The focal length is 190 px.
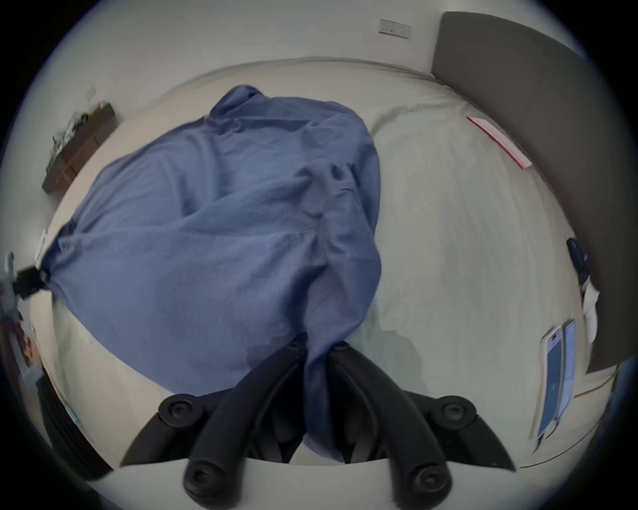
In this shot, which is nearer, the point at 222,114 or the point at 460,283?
the point at 460,283

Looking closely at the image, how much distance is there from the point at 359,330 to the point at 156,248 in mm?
191

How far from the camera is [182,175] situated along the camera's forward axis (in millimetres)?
178

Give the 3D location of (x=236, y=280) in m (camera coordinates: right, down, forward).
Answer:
(-0.059, 0.018, 0.125)

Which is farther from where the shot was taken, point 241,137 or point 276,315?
point 241,137

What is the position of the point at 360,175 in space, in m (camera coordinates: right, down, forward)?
(0.038, -0.075, 0.164)

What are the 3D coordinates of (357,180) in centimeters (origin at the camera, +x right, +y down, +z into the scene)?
(3.5, -6.8, 15.9)

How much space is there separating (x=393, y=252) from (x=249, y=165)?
0.546 feet

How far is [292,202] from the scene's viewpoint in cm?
15.3

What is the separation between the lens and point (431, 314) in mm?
120

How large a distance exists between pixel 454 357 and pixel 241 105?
0.385 meters

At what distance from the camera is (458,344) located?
10.9 centimetres

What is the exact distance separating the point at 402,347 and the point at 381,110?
1.181ft

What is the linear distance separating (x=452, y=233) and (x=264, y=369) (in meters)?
0.184

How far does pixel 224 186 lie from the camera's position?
166 millimetres

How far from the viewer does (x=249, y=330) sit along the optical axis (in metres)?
0.114

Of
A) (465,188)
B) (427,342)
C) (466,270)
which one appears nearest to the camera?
(427,342)

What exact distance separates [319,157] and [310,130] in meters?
0.059

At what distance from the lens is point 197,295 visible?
12.3cm

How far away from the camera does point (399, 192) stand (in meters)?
0.169

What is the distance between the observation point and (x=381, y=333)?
0.117 meters

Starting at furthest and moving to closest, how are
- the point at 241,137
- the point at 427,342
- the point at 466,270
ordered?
the point at 241,137, the point at 466,270, the point at 427,342

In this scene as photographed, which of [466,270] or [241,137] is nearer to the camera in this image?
[466,270]
